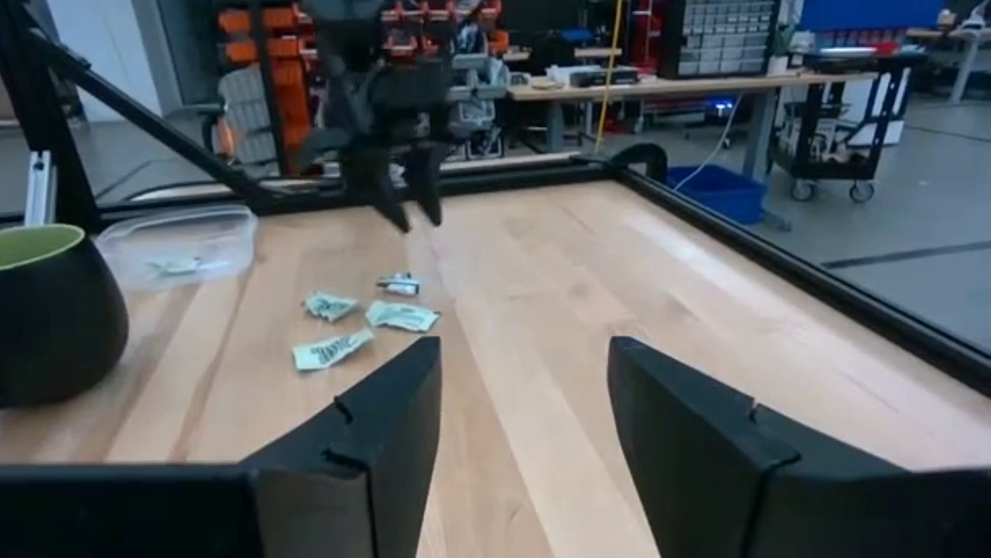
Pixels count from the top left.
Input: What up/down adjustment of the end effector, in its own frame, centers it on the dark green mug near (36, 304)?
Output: down by 0.080 metres
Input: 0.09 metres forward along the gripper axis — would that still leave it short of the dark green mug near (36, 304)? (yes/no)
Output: yes
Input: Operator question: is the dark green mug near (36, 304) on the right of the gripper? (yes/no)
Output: no
